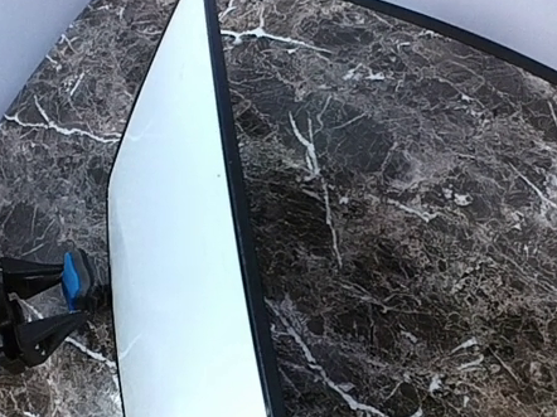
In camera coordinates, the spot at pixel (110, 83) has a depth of 540 millimetres.
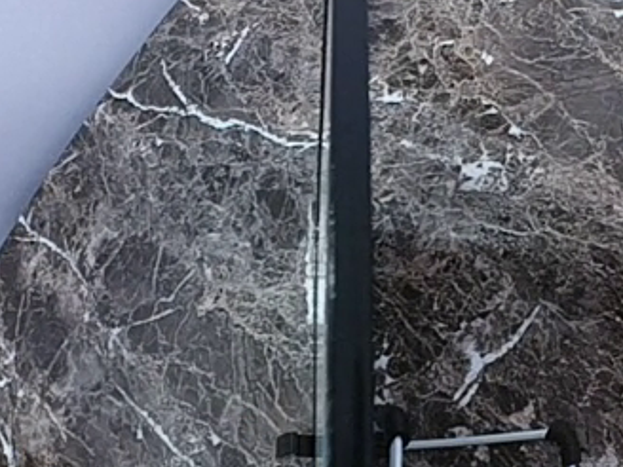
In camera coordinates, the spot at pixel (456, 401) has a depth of 343 millimetres.
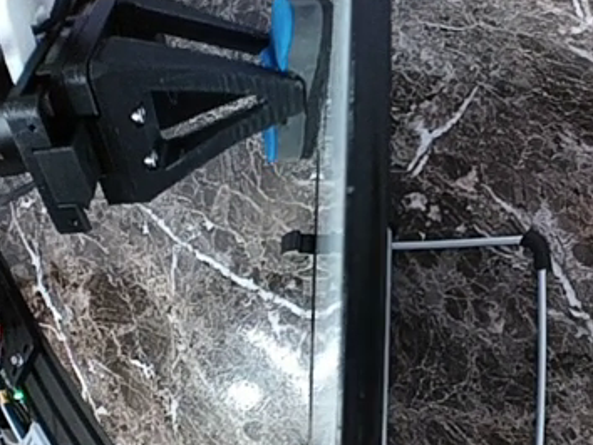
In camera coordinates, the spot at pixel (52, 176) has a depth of 195 millimetres.
